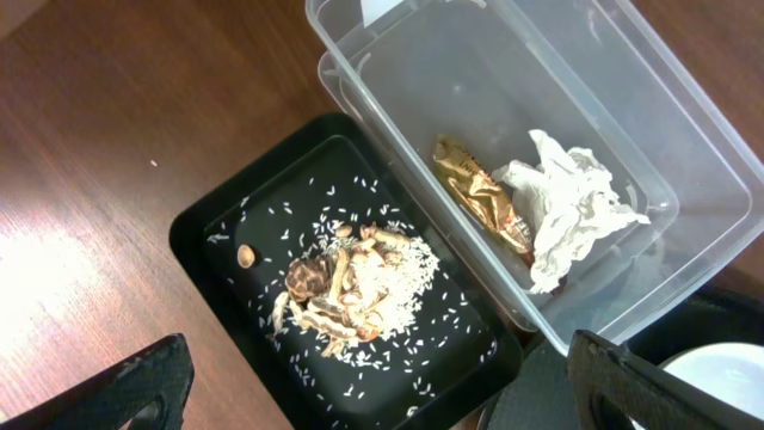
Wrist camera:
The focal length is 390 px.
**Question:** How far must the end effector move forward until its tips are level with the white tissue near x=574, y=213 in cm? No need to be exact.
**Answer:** 21 centimetres.

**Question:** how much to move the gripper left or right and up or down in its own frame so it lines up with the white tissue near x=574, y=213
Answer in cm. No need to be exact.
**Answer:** 15 centimetres to the right, 6 centimetres down.

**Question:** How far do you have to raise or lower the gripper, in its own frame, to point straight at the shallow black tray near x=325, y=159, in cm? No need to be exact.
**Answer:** 4 centimetres down.

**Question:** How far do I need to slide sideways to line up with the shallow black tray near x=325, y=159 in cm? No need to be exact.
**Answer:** 5 centimetres to the left.

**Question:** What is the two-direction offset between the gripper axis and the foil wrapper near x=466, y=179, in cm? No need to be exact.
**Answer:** 7 centimetres to the right, 5 centimetres down.

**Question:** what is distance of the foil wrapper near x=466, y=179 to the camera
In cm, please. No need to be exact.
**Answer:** 33 centimetres.

